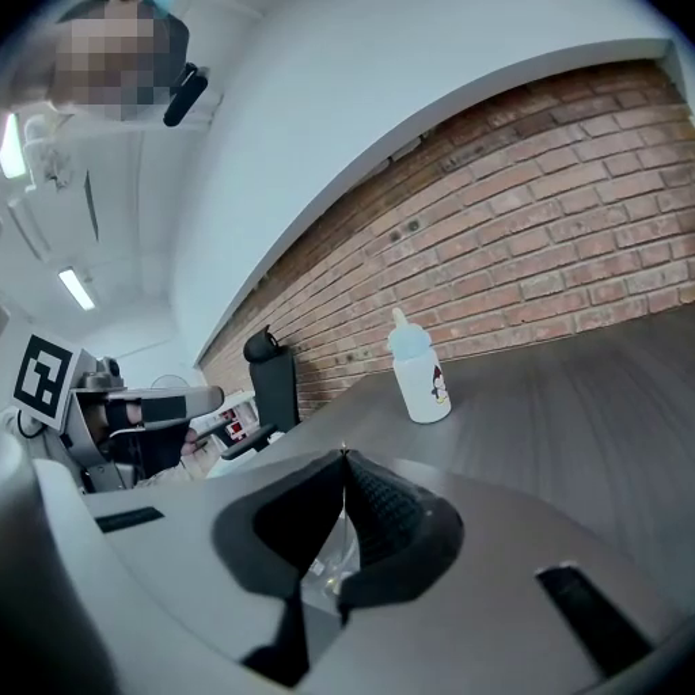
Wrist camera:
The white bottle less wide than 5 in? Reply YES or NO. YES
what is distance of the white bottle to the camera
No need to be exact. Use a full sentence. The camera depth at the white bottle is 14 in.
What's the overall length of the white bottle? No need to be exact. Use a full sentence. Physically, the white bottle is about 9 in in length.
